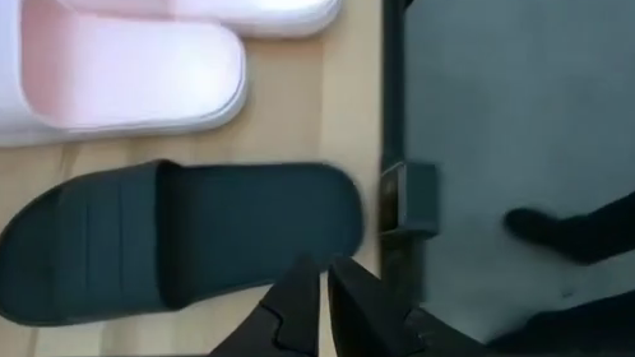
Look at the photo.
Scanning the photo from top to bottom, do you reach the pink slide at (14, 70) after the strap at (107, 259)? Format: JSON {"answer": "no"}
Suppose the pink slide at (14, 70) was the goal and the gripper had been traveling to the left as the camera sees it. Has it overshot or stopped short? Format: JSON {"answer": "stopped short"}
